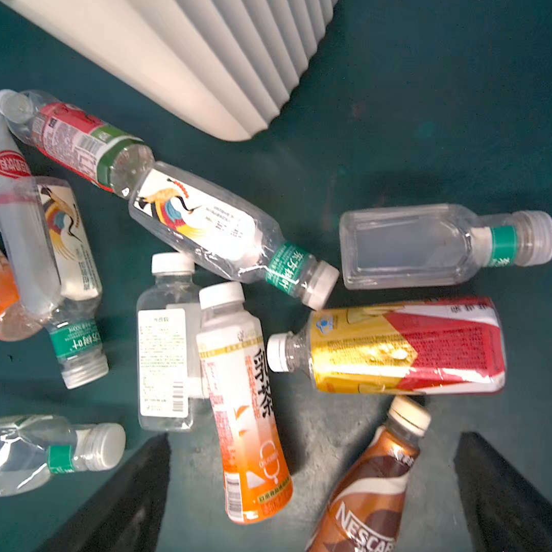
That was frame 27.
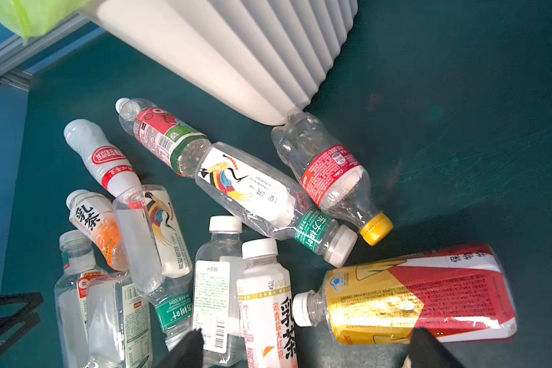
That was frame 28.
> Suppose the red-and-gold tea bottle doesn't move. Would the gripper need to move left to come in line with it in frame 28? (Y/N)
N
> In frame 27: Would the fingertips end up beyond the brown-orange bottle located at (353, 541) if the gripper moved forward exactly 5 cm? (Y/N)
N
